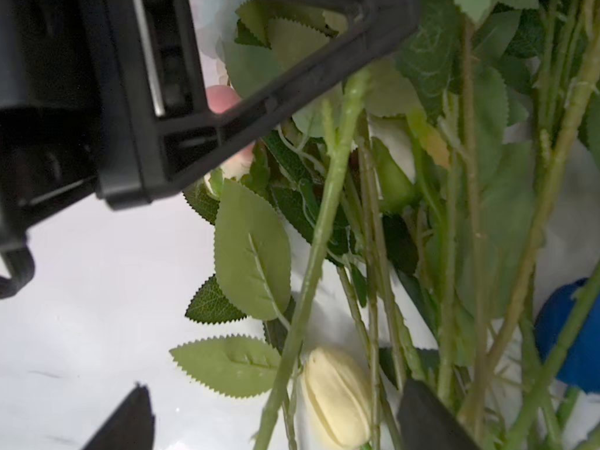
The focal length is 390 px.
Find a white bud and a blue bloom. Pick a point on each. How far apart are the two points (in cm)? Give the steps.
White bud: at (336, 413), depth ≈ 17.6 cm
Blue bloom: at (587, 341), depth ≈ 15.4 cm
Offset in the image plane ≈ 10.3 cm
Depth offset = 17.6 - 15.4 = 2.2 cm
Straight-line distance = sqrt(offset in the image plane^2 + depth offset^2) = sqrt(10.3^2 + 2.2^2) = 10.5 cm
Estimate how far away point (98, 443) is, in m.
0.074
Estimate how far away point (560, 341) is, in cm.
15.5
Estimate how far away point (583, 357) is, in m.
0.154
